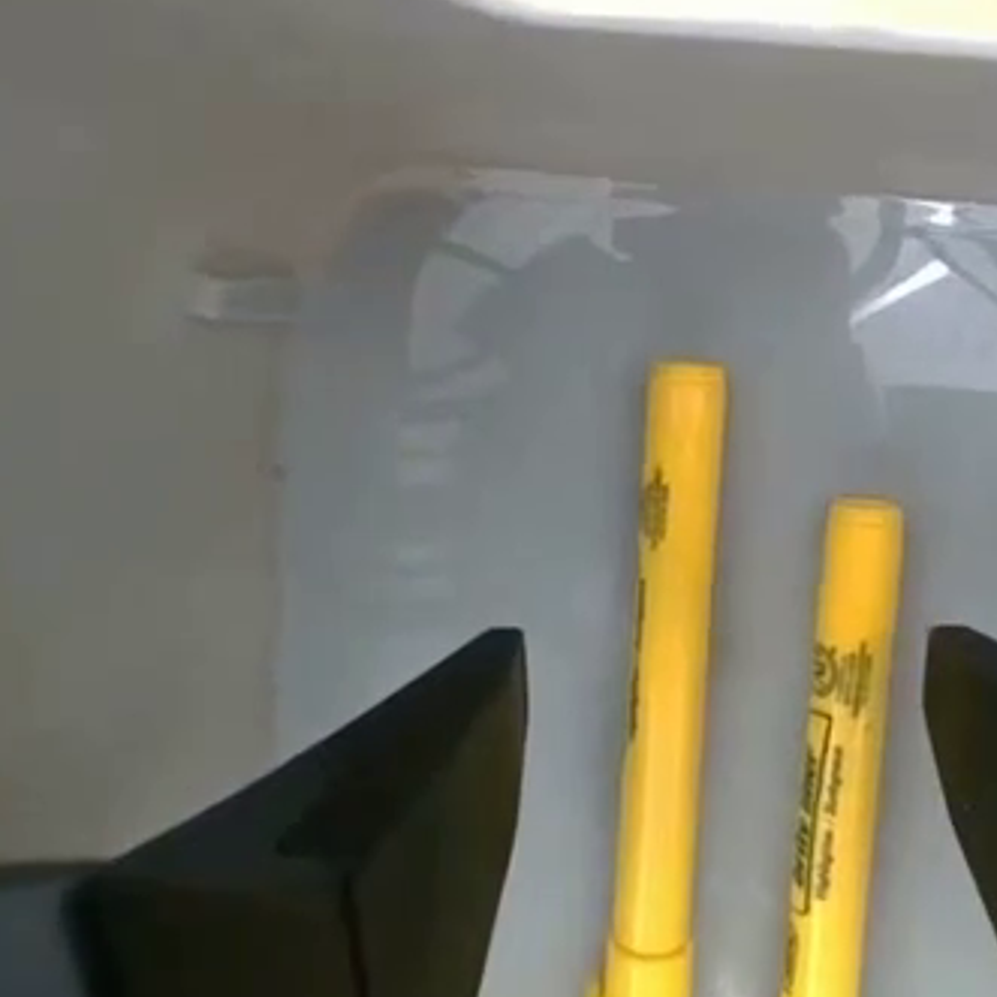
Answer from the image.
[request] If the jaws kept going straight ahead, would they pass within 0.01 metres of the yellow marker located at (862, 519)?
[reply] no
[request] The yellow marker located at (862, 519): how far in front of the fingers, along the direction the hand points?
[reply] approx. 0.5 inches
